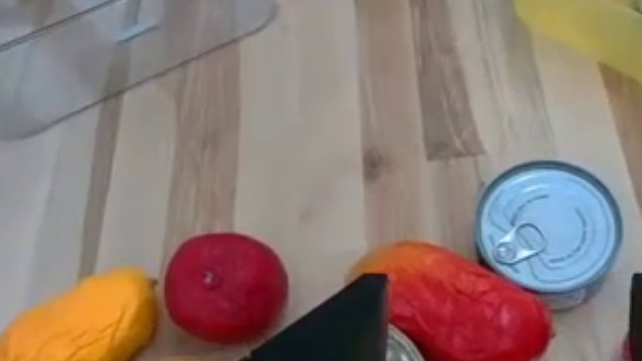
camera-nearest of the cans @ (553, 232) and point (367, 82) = The cans @ (553, 232)
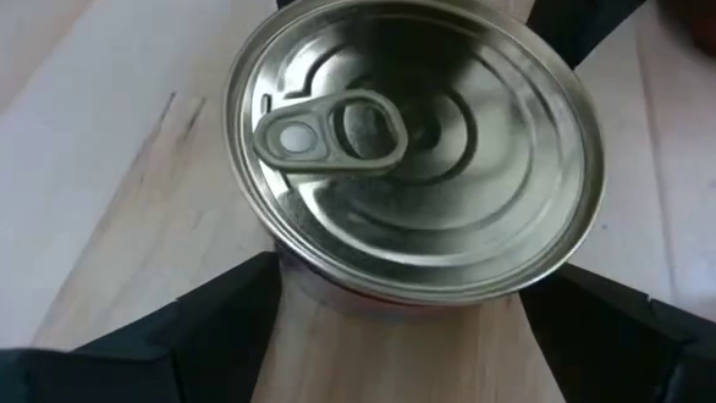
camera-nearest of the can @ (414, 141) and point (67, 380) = Point (67, 380)
